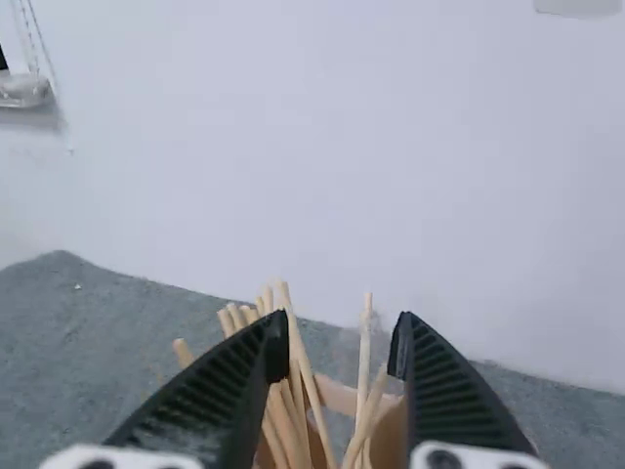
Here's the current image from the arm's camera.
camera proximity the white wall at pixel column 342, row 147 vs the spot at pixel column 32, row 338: the white wall at pixel column 342, row 147
